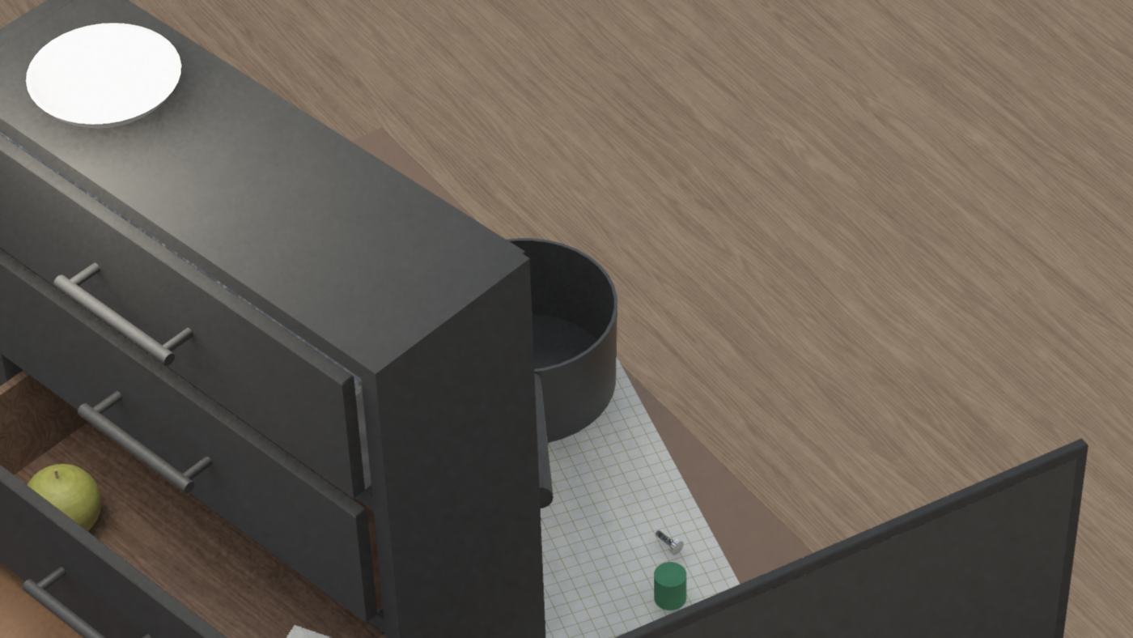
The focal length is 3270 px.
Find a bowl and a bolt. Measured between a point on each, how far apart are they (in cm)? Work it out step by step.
Bowl: pixel (103, 74), depth ≈ 257.2 cm
Bolt: pixel (672, 543), depth ≈ 279.1 cm
Gap in the image plane ≈ 59.5 cm
Depth gap = 279.1 − 257.2 = 21.9 cm
Total distance = √(gap in the image plane² + depth gap²) = √(59.5² + 21.9²) = 63.4 cm
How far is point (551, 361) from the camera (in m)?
2.96
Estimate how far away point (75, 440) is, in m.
2.89
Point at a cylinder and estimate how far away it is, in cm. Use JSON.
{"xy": [670, 585], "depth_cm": 273.5}
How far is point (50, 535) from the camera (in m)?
2.67
